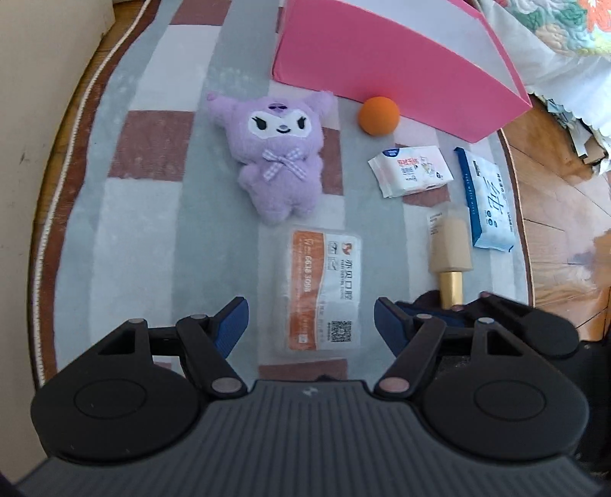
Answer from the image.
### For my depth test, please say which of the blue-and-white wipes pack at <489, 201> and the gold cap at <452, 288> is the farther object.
The blue-and-white wipes pack

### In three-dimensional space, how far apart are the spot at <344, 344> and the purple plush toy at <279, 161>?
Around 13.7 cm

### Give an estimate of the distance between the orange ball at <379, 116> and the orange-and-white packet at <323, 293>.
Around 17.3 cm

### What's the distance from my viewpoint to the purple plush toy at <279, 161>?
Around 20.0 cm

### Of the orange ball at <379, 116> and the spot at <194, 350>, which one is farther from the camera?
The orange ball at <379, 116>

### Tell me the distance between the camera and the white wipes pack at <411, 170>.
Around 25.4 cm

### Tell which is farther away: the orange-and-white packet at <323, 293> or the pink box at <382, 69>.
The pink box

